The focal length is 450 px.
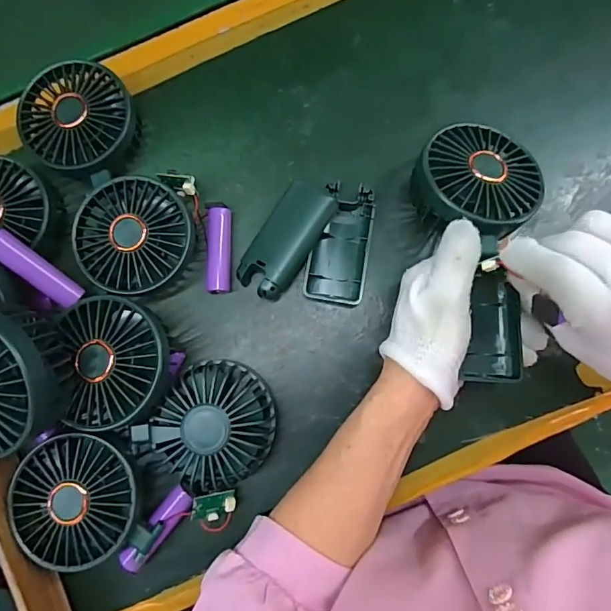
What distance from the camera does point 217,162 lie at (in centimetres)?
36.6

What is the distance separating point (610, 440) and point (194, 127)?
1.081m

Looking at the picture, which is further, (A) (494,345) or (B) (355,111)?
(B) (355,111)

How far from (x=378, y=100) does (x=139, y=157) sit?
20.5cm

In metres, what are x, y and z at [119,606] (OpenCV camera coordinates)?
(-0.137, 0.221, 0.332)

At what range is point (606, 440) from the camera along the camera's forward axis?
39.76 inches

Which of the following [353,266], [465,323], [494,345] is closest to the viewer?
[465,323]

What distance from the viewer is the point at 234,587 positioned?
272 millimetres

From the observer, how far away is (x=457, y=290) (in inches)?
10.95

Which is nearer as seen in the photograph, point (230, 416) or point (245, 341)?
point (230, 416)

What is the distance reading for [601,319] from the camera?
24.0 cm

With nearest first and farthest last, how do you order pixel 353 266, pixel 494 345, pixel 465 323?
pixel 465 323 < pixel 494 345 < pixel 353 266

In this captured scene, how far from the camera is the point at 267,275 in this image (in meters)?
0.334

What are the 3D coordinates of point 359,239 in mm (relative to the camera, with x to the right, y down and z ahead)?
(41, -52, 348)

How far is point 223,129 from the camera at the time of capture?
0.368 m

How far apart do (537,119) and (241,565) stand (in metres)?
0.397

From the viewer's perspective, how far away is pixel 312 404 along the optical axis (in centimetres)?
34.5

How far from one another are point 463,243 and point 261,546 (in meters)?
0.232

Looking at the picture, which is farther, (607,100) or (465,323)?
(607,100)

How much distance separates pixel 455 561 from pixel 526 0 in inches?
17.10

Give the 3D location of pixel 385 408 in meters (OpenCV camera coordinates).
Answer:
(0.050, 0.063, 0.284)

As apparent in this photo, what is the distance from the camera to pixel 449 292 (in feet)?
0.908

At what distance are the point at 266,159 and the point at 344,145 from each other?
6.6cm
